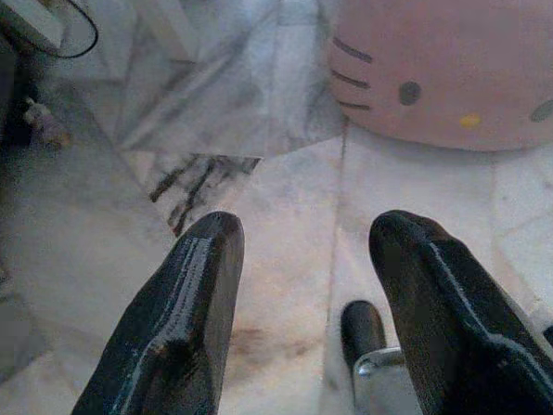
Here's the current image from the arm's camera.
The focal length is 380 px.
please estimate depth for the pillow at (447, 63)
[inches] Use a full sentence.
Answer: Along the camera's viewing axis, the pillow at (447, 63) is 19.5 in out.
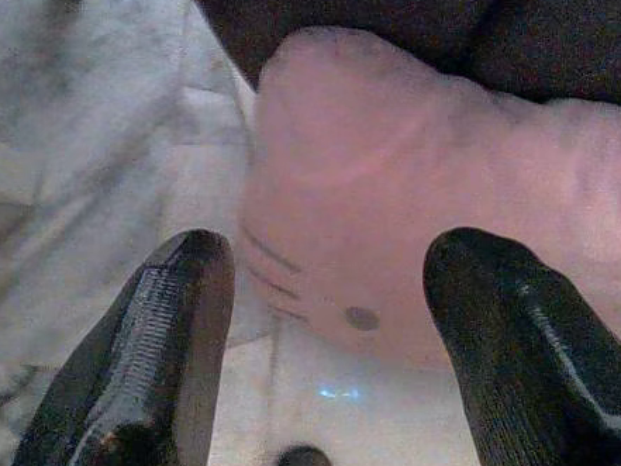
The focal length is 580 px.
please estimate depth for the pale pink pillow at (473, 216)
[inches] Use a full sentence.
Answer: Along the camera's viewing axis, the pale pink pillow at (473, 216) is 16.1 in out.
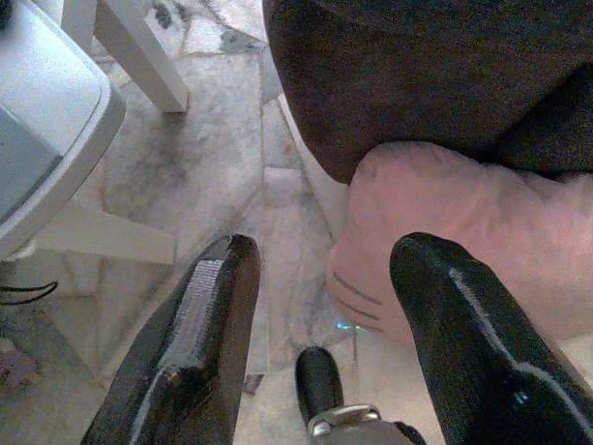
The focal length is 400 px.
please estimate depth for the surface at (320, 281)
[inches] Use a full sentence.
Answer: Along the camera's viewing axis, the surface at (320, 281) is 26.4 in out.
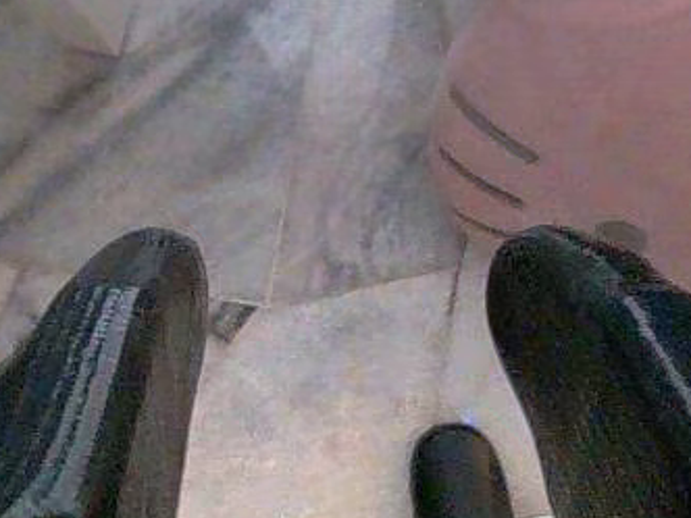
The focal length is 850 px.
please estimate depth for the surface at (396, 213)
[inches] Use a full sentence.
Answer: Along the camera's viewing axis, the surface at (396, 213) is 26.9 in out.
